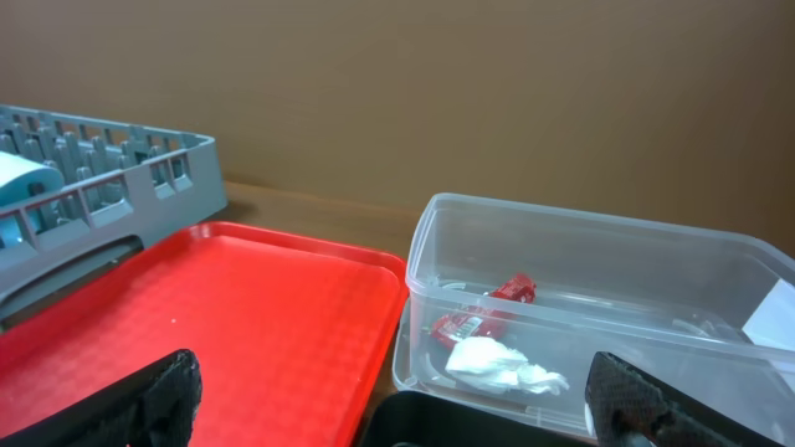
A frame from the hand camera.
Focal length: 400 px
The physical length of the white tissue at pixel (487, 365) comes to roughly 7.1 centimetres.
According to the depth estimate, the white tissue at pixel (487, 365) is 29.5 centimetres from the camera.
